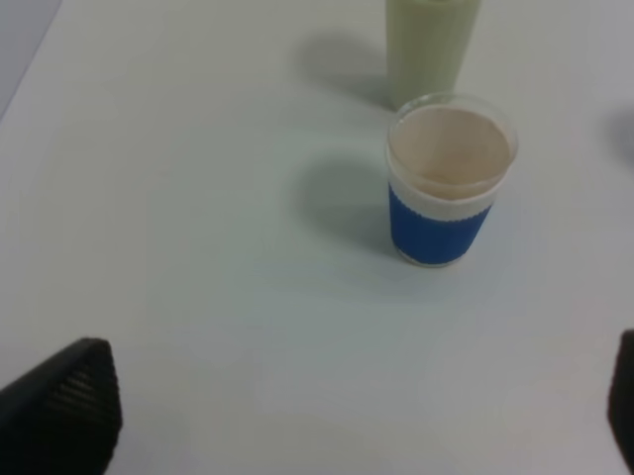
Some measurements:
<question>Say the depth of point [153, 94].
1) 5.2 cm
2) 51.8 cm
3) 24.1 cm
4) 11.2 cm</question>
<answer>2</answer>
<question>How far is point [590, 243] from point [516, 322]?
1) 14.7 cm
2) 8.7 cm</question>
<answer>2</answer>
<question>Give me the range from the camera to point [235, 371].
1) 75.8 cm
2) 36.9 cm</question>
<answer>2</answer>
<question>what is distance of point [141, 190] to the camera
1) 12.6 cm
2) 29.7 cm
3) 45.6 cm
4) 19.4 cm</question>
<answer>3</answer>
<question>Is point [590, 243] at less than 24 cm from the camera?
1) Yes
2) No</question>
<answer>2</answer>
